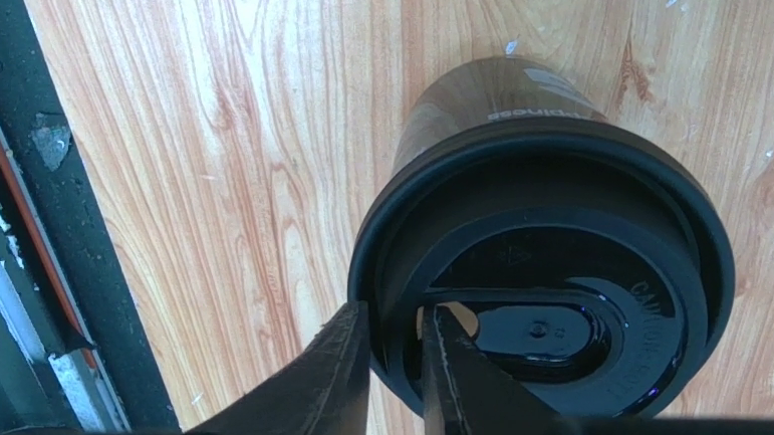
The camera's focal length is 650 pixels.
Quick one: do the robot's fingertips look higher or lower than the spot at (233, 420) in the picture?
Higher
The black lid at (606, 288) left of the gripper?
No
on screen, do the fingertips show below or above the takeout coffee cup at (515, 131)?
Below
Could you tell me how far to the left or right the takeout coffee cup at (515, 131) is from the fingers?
1.0 in to the right
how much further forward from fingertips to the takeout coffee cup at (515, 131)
Around 0.8 in
